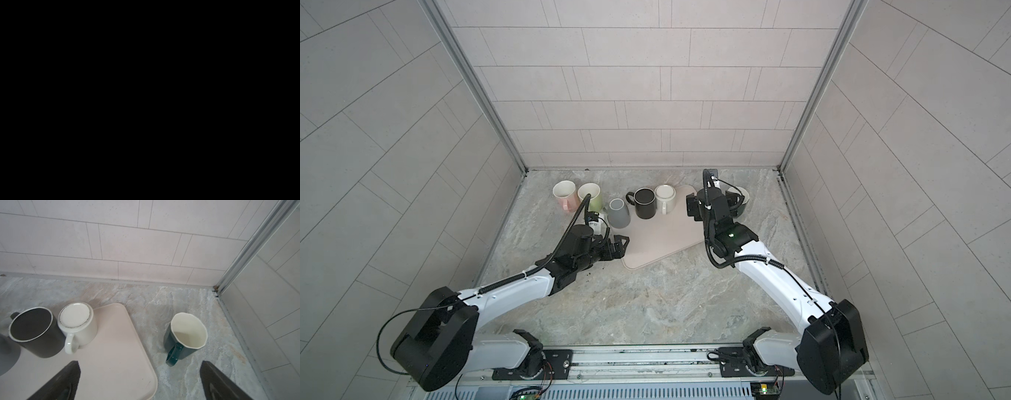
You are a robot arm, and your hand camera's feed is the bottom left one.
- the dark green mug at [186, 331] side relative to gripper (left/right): Right.
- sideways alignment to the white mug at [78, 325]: Left: 14 centimetres.
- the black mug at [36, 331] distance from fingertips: 27 centimetres.
